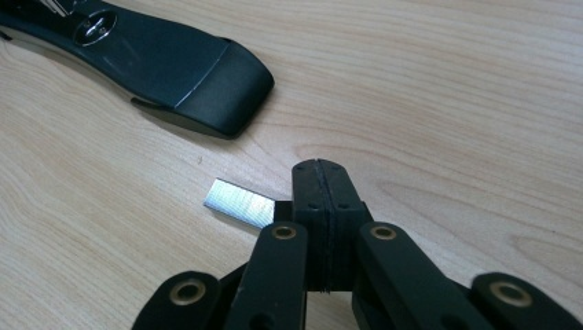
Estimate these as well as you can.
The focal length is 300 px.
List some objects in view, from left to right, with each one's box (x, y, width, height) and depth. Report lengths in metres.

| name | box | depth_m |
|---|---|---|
| black stapler | [0, 0, 274, 139] | 0.140 |
| silver staple strip | [204, 179, 71, 49] | 0.126 |

